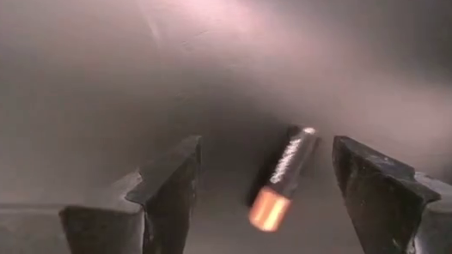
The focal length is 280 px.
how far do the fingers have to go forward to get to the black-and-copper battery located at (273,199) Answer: 2.7 centimetres
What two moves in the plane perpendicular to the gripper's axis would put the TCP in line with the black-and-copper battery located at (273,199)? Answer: right 0.8 centimetres; down 4.8 centimetres
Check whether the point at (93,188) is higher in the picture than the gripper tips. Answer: no
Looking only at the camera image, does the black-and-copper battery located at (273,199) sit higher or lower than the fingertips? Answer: lower
